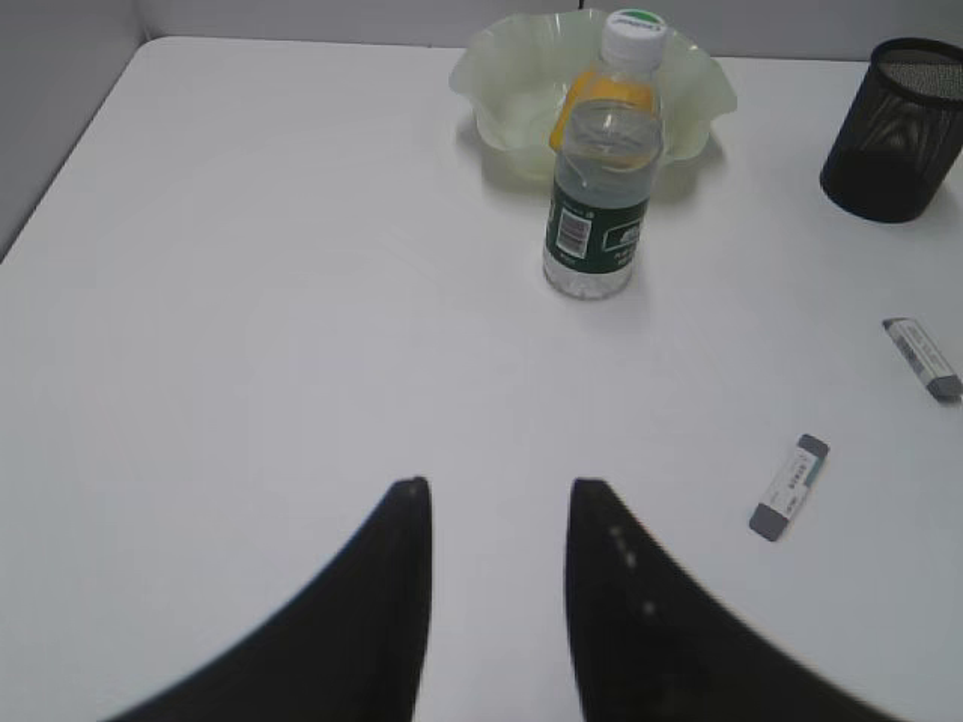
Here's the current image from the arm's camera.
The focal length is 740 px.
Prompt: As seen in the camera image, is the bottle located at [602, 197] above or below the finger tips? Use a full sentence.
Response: In the camera image, the bottle located at [602, 197] is above the finger tips.

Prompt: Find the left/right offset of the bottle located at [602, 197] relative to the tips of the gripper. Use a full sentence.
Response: The lateral shift required before the jaws line up with the bottle located at [602, 197] is 2.5 inches right.

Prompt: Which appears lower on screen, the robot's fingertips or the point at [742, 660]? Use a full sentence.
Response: The point at [742, 660] is lower in the picture.

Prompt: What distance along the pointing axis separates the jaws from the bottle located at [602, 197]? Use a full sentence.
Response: Only counting the approach direction, the bottle located at [602, 197] is forward of the fingertip plane by 12.4 inches.

